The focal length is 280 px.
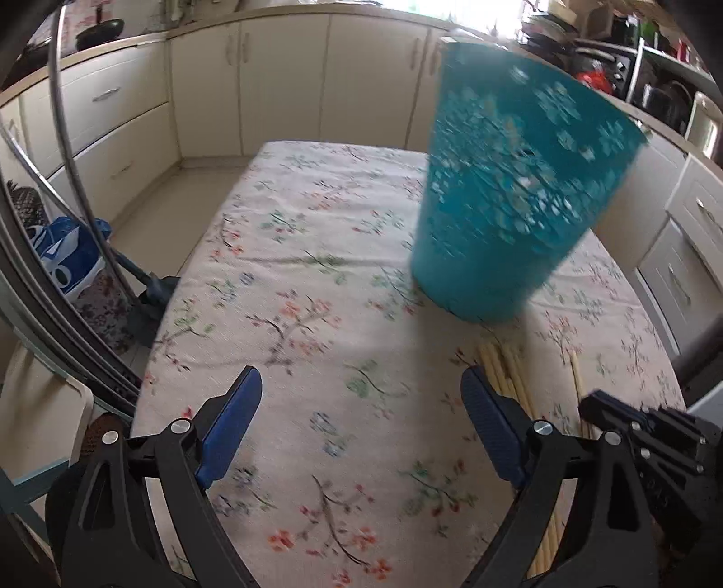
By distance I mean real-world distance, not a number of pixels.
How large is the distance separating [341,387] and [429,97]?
1.14 m

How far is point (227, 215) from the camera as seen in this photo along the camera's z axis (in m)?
0.22

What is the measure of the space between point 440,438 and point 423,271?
10.8 centimetres

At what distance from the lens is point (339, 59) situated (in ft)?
2.56

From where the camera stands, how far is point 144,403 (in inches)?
4.24

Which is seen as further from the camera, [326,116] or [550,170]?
[326,116]

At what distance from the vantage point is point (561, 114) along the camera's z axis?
6.9 centimetres

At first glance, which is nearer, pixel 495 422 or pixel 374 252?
pixel 495 422

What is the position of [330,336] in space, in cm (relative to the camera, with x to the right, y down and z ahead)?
(-1.7, 2.4, 15.8)

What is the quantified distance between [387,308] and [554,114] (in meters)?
0.14

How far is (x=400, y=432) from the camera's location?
0.12 metres

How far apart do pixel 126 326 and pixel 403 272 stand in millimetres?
682

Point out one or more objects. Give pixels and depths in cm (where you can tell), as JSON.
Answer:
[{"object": "blue bag", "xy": [68, 258]}, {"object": "teal cut-out basket", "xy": [510, 190], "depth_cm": 10.6}]

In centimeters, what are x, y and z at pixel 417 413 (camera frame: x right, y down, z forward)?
(3.0, 6.2, 13.4)

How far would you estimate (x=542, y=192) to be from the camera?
9.8 cm

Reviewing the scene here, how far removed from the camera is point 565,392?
5.78 inches

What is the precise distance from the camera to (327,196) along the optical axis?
0.26m
